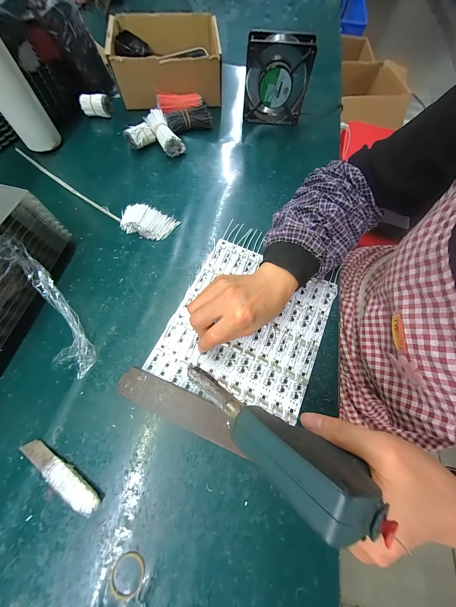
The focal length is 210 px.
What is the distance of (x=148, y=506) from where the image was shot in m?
0.217

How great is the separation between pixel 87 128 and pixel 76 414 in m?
0.585

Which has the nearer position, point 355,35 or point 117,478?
point 117,478

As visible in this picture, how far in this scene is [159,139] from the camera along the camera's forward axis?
41.5 centimetres

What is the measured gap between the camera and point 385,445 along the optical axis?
0.148 metres

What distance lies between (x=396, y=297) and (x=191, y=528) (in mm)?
318

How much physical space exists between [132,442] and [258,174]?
47.5 centimetres

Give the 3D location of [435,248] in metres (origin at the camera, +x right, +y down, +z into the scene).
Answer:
(0.180, -0.048, 0.183)

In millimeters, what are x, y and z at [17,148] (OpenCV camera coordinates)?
(-416, -307, 416)

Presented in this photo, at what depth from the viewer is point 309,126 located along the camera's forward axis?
0.460 meters

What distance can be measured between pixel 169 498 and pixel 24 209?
1.229 feet

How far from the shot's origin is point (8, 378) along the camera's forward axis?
259 millimetres

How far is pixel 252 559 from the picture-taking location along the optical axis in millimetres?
203

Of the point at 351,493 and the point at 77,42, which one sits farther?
the point at 77,42

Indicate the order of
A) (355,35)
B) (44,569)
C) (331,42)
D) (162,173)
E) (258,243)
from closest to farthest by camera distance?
(44,569) → (258,243) → (162,173) → (331,42) → (355,35)

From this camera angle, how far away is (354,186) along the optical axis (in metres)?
0.271

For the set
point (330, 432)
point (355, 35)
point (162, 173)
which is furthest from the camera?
point (355, 35)

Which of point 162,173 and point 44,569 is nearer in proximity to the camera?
point 44,569

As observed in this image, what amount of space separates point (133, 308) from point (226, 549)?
0.936ft

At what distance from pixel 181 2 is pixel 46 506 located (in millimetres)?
1643

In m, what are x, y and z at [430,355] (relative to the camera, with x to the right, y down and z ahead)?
(0.186, 0.048, 0.193)

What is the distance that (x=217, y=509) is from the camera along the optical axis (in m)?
0.216

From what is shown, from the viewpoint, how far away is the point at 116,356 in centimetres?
27.4
